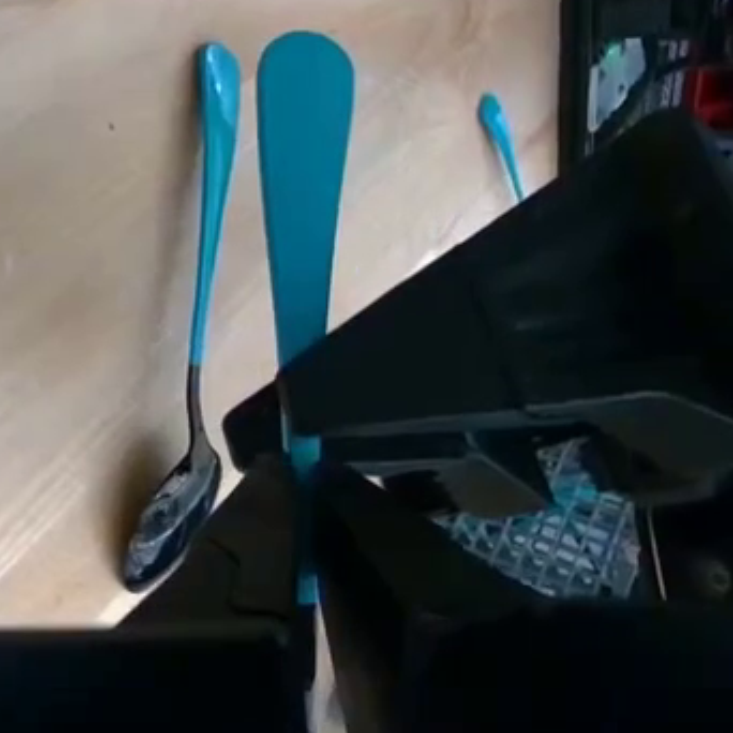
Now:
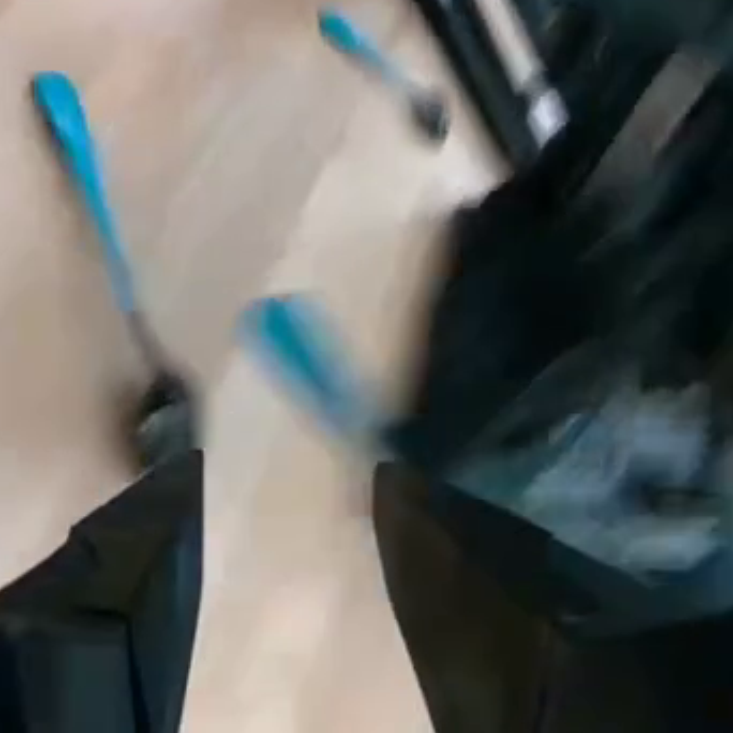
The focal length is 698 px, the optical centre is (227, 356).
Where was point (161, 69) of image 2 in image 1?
hidden
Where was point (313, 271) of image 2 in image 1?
hidden
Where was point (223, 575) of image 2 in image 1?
hidden
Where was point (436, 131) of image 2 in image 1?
hidden
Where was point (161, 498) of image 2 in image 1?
on the gripper
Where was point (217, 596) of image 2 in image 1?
hidden
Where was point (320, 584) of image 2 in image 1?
hidden
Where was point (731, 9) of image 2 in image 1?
moved
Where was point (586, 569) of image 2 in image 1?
on the gripper
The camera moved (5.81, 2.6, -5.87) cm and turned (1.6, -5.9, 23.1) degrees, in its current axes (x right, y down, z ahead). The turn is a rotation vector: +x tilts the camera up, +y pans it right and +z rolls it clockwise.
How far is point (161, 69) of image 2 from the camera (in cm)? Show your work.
In image 1: hidden, so can't triangulate
Depth ≈ 34.4 cm
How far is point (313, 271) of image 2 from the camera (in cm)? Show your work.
In image 1: hidden, so can't triangulate
Depth ≈ 41.4 cm
